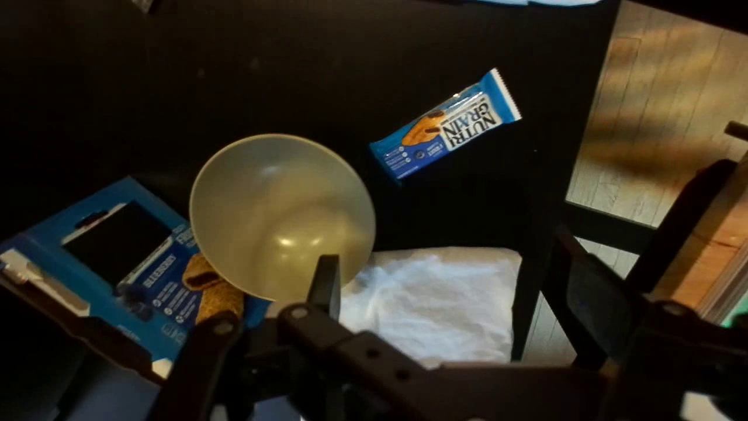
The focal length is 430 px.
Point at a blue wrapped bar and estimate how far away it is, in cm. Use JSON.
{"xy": [447, 125], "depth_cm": 39.1}
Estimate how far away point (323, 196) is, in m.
0.409
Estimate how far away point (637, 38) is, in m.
1.024
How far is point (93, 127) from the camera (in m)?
0.407
